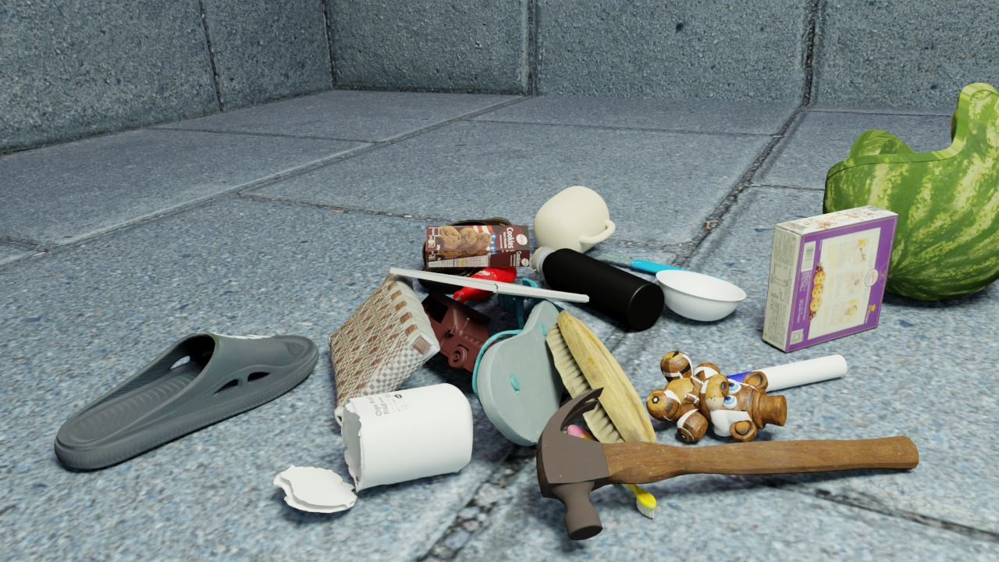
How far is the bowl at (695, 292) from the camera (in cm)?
89.2
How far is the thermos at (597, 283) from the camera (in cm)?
94.9
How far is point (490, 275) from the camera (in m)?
0.964
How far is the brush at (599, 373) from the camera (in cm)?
68.0
